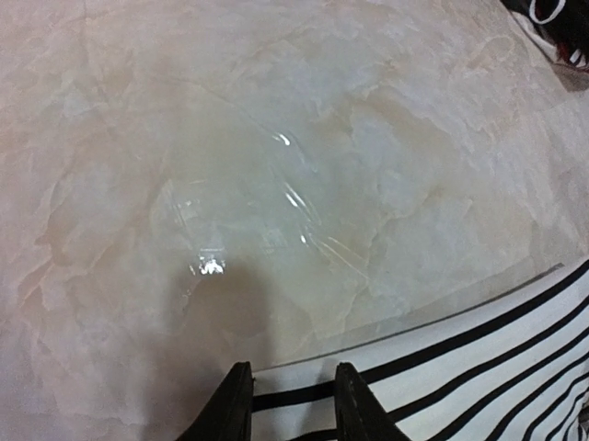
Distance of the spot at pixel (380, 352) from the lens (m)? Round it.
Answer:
0.11 metres
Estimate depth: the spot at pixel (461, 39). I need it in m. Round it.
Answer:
0.19 metres
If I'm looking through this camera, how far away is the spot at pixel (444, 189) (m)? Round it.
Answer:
0.14 metres
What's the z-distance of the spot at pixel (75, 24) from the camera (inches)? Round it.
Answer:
5 inches
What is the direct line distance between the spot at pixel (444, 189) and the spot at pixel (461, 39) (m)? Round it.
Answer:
0.14 metres
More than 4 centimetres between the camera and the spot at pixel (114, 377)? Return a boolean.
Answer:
true
